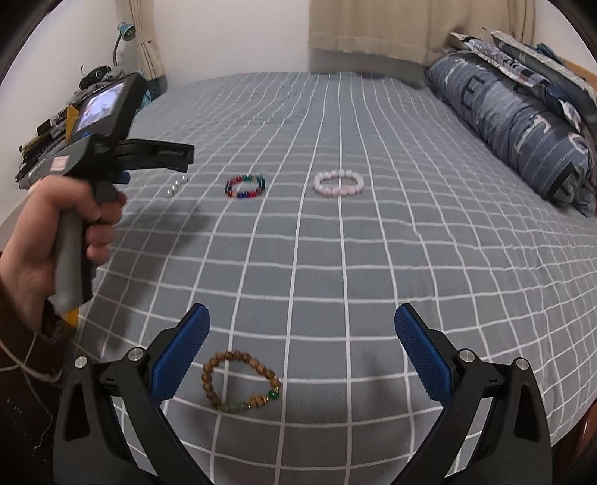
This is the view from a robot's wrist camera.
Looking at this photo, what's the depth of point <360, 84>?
79.6 centimetres or so.
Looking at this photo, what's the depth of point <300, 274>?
22.5 centimetres or so.
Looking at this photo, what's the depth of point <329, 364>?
16.6 centimetres or so.
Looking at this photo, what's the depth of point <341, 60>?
84.8 centimetres or so.
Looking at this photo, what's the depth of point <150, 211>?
29.4 centimetres or so.
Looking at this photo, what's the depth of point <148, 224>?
27.4 centimetres or so.
